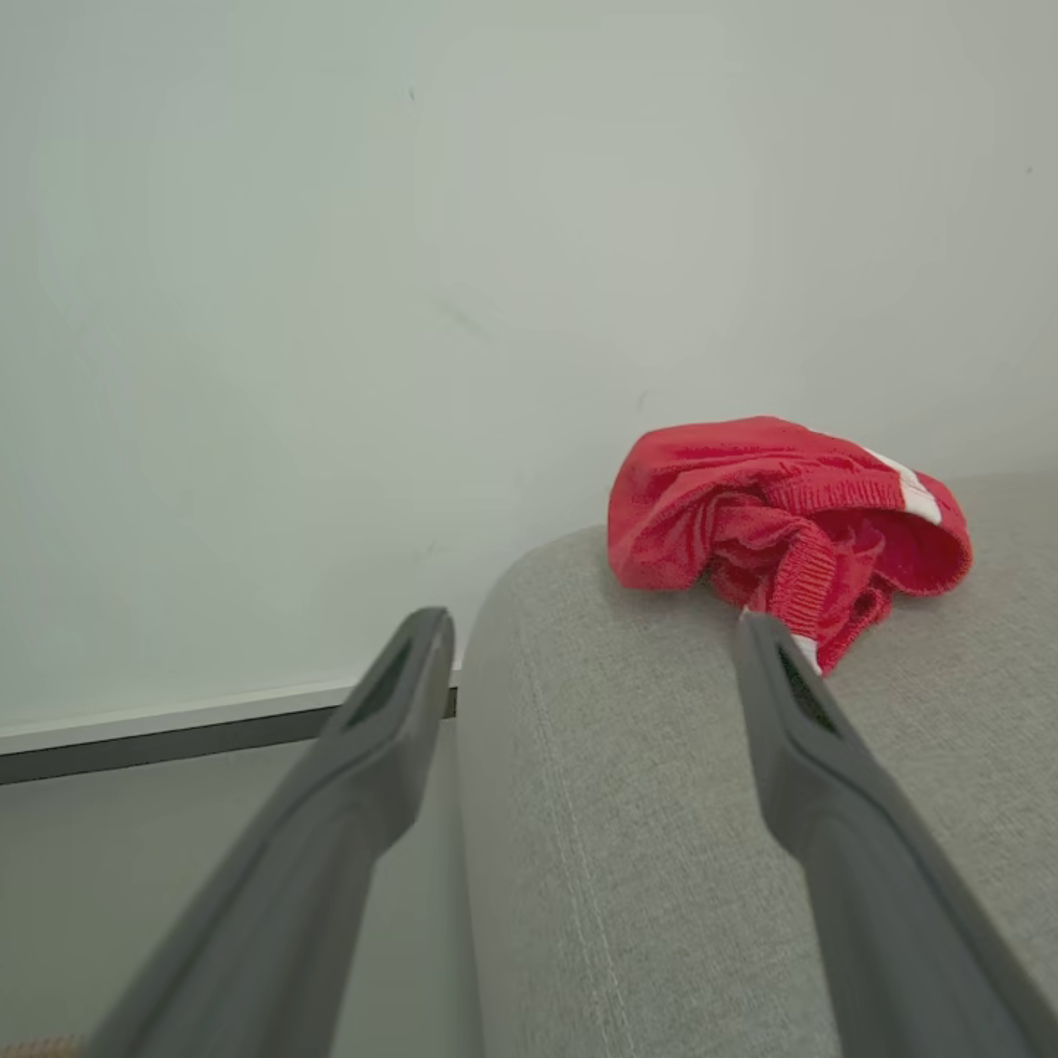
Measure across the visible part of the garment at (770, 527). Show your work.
True size ≈ 16.3 cm
Endpoints: (623, 464), (925, 595)
Apparent size = √((925 - 623)² + (595 - 464)²) = 329 px
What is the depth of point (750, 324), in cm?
66.6
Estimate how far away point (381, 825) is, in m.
0.09
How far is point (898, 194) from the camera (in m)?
0.63
